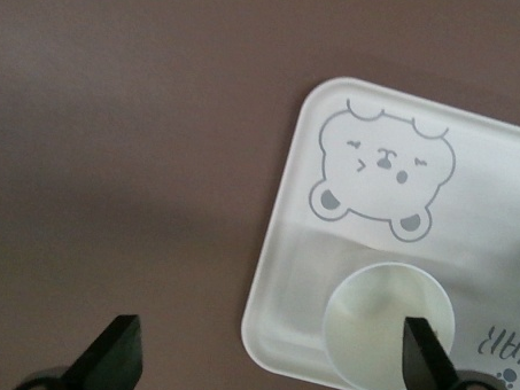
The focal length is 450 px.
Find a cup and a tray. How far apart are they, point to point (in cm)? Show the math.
Cup: pixel (369, 307), depth ~ 33.1 cm
Tray: pixel (473, 199), depth ~ 32.9 cm
Offset in the image plane ~ 11.2 cm
Depth offset = 33.1 - 32.9 = 0.2 cm
Total distance = sqrt(offset in the image plane**2 + depth offset**2) = sqrt(11.2**2 + 0.2**2) = 11.2 cm
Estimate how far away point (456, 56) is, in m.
0.327
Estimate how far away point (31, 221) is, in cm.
32.5
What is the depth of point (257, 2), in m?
0.322
